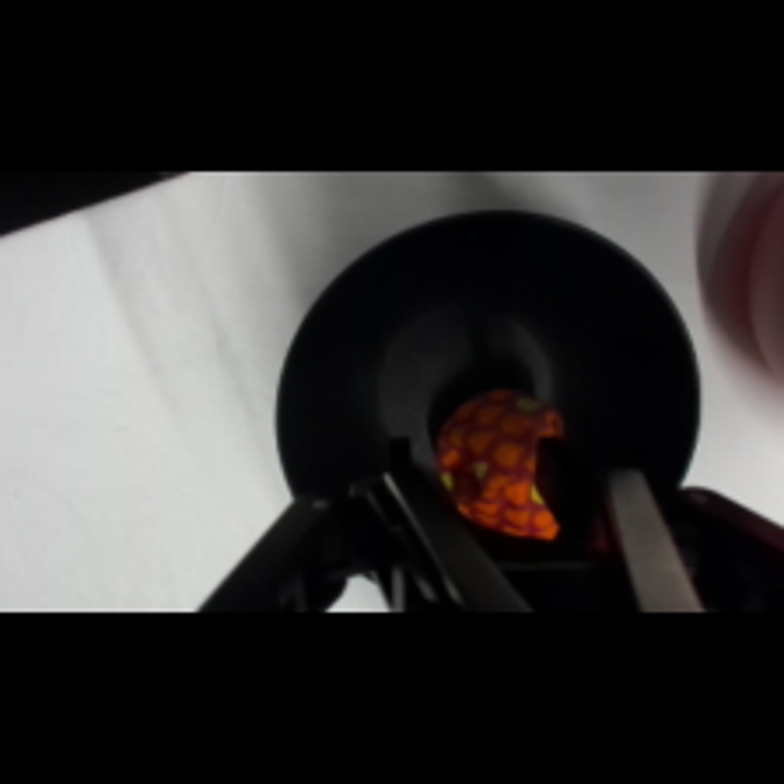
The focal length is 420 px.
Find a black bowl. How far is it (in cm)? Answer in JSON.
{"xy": [442, 313], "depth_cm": 22.3}
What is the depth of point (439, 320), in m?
0.22
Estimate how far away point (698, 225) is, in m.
0.21
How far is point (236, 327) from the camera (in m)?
0.23
